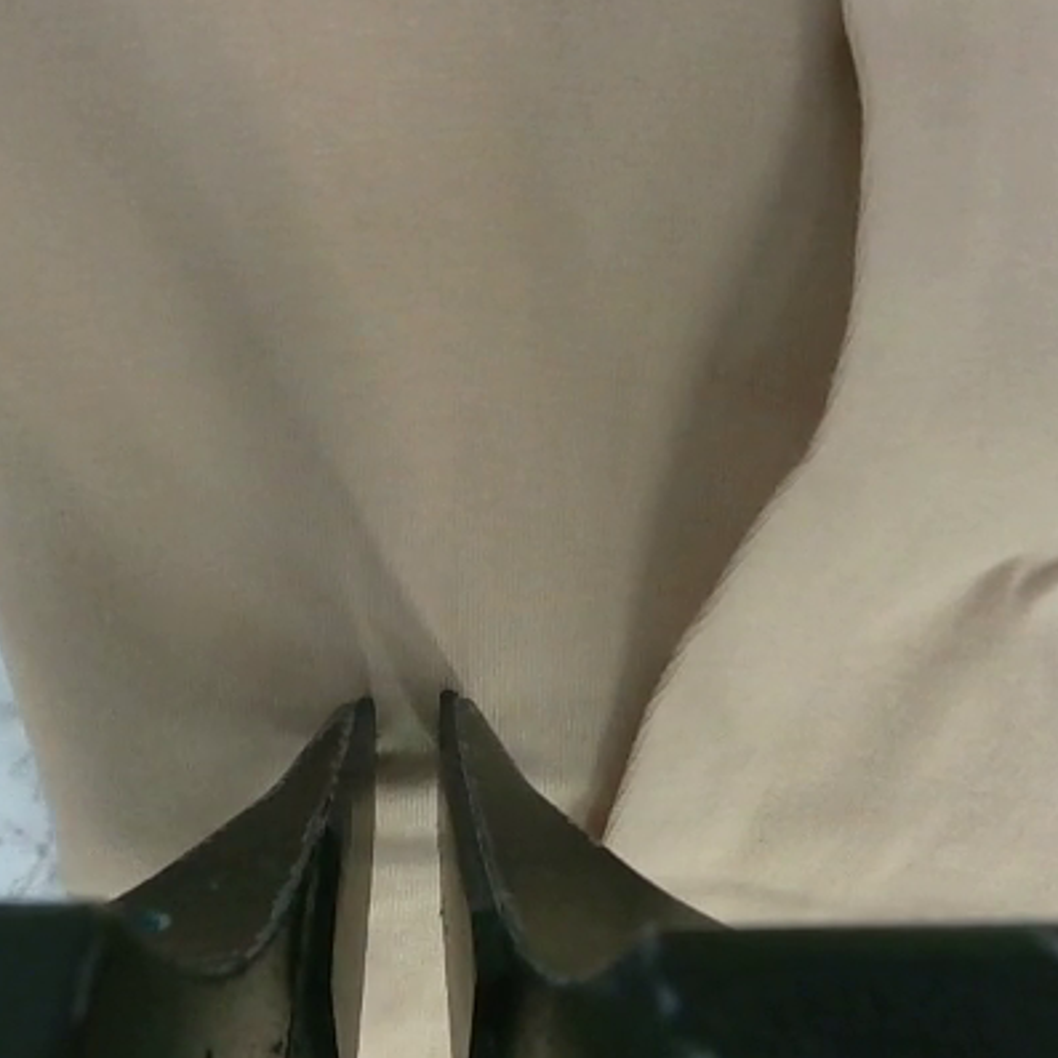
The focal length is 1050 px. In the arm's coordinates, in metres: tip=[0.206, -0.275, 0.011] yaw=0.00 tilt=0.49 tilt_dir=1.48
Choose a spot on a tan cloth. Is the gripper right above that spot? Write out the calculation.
Tan cloth: pixel (377, 305)
Going straight down, the gripper lands at: (400, 716)
Gap right in the picture ≈ -0.003 m
Gap up in the picture ≈ 0.058 m
Picture right, in the arm's axes = (cos(yaw), sin(yaw)) = (cos(0.00), sin(0.00)) = (1.000, 0.000)
Picture up, in the arm's axes = (-sin(yaw), cos(yaw)) = (0.000, 1.000)
Move = gap right × picture right + gap up × picture up = -0.003 × (1.000, 0.000) + 0.058 × (0.000, 1.000) = (-0.003, 0.058) m
Target = tip + move = (0.206, -0.275) + (-0.003, 0.058) = (0.203, -0.217) m
Length of the move = √((-0.003)² + 0.058²) = 0.058 m
Lined up (within 0.02 m)? 0.058 ≥ 0.02, so no
